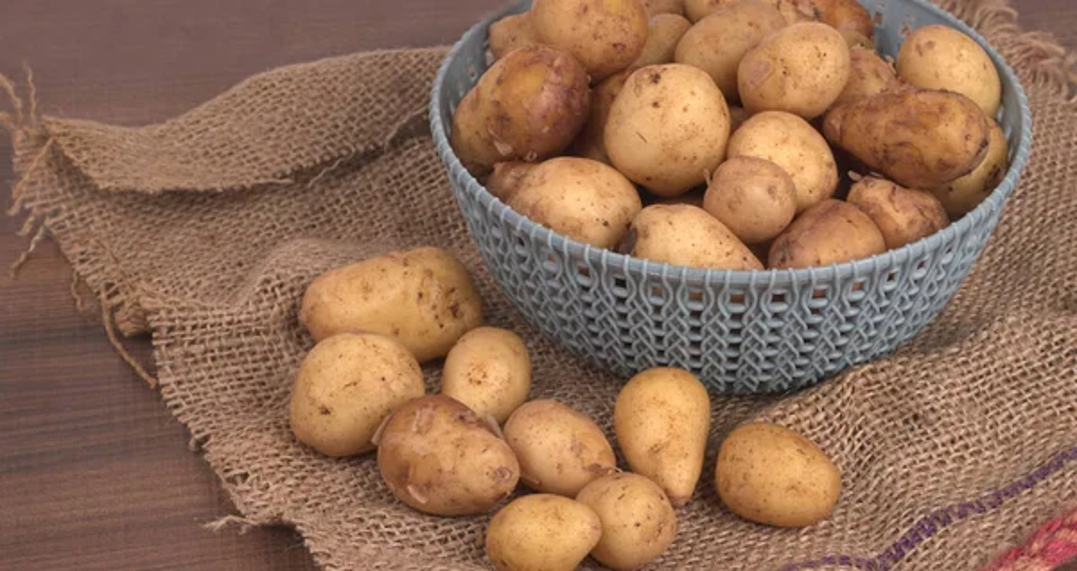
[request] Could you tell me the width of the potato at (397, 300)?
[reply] 1.8in
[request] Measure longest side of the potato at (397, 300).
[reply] 3.0in
